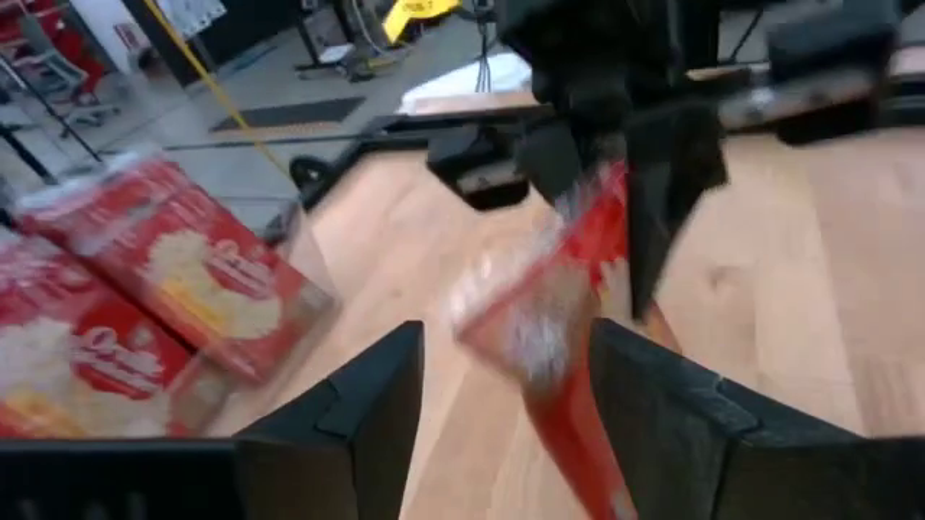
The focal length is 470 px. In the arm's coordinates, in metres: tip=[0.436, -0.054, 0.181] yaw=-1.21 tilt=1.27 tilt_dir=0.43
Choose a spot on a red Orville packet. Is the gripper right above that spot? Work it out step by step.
Red Orville packet: at (136, 221)
Spot straight below the gripper: below the image
Gap right in the image ≈ -0.289 m
Gap up in the image ≈ 0.236 m
Image right, in the arm's axes = (cos(yaw), sin(yaw)) = (cos(-1.21), sin(-1.21)) = (0.353, -0.936)
Image up, in the arm's axes = (-sin(yaw), cos(yaw)) = (0.936, 0.353)
Move = gap right × image right + gap up × image up = -0.289 × (0.353, -0.936) + 0.236 × (0.936, 0.353) = (0.119, 0.354) m
Target = tip + move = (0.436, -0.054) + (0.119, 0.354) = (0.555, 0.300) m
Length of the move = √(0.119² + 0.354²) = 0.373 m
Lined up (within 0.02 m)? 0.373 ≥ 0.02, so no
